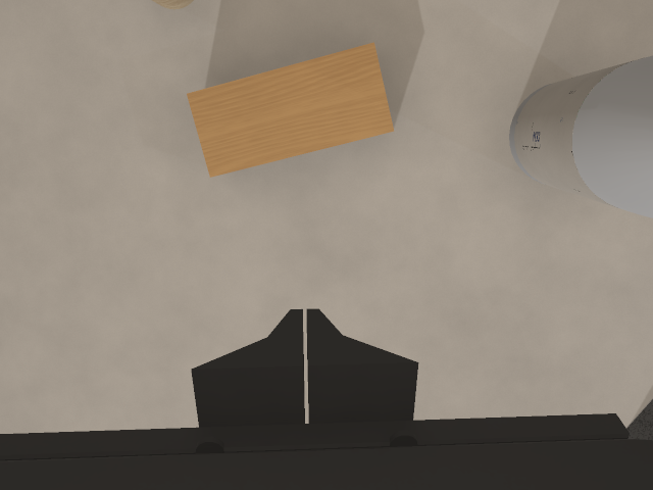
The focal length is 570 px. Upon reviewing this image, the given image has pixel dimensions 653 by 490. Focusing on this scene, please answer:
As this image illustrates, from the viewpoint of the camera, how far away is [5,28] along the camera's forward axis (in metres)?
0.39

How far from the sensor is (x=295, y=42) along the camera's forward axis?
1.228 ft

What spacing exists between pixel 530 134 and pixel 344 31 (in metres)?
0.14

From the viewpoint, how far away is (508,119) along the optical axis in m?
0.37

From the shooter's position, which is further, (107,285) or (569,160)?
(107,285)

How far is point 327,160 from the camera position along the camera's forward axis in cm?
38.7

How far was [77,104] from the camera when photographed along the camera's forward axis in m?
0.40

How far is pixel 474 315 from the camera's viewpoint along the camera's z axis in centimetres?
39.9

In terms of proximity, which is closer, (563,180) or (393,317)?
(563,180)

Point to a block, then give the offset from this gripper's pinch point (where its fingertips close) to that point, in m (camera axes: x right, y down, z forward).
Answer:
[292, 110], offset (-0.015, -0.105, 0.201)

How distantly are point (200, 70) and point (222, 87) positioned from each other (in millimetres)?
44

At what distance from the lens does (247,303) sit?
412 millimetres

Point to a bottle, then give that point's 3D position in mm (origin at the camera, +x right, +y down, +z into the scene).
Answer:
(592, 136), at (106, -43, 229)

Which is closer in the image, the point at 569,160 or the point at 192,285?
the point at 569,160

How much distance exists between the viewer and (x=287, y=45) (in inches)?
14.77

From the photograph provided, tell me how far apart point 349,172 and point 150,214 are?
144mm

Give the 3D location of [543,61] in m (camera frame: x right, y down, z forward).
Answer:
(0.137, -0.116, 0.363)

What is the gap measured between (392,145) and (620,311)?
0.630 feet

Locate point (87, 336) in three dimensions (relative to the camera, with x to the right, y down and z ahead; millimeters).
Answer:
(-179, 68, 429)
